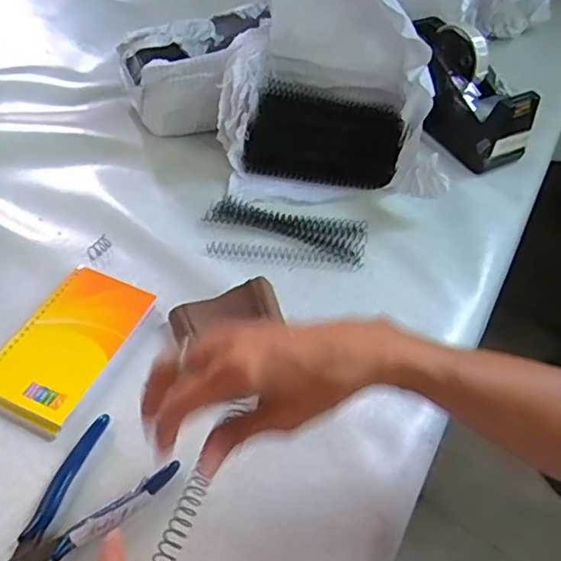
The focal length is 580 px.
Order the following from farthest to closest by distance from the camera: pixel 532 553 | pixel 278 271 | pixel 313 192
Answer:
pixel 532 553
pixel 313 192
pixel 278 271

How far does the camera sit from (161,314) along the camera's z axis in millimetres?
517

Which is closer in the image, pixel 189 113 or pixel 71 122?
pixel 189 113

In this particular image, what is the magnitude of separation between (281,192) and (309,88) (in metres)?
0.134

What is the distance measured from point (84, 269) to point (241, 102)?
8.98 inches

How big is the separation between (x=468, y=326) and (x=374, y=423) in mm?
137

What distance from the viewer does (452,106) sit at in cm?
64.8

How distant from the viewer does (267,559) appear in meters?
0.394

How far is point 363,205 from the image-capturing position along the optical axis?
0.618 m

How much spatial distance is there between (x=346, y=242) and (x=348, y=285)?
4.7cm

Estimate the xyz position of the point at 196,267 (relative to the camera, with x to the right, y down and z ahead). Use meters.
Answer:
(-0.078, -0.013, 0.548)

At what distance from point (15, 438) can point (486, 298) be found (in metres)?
0.416

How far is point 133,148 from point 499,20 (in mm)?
581

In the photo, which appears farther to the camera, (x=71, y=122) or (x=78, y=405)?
(x=71, y=122)

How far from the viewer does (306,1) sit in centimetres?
60.0

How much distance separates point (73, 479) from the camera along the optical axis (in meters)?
0.420

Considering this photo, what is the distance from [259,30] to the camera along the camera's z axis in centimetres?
60.4

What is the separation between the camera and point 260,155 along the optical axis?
2.100ft

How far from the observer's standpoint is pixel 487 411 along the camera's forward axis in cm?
35.7

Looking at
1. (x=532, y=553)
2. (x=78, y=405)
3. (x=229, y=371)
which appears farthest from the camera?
(x=532, y=553)

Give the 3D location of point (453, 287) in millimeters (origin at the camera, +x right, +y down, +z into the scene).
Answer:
(165, 6, 556)

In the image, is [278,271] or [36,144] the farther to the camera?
[36,144]

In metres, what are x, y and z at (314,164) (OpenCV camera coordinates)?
(0.038, -0.130, 0.640)
